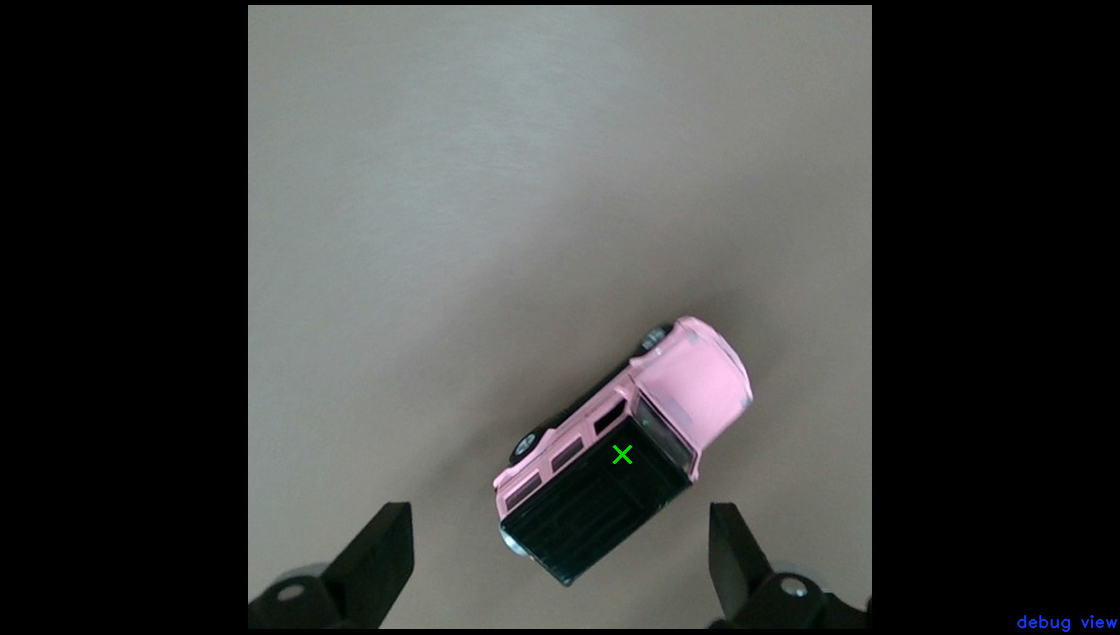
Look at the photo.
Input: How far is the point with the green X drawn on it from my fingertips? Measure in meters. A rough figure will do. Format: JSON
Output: {"result_m": 0.05}
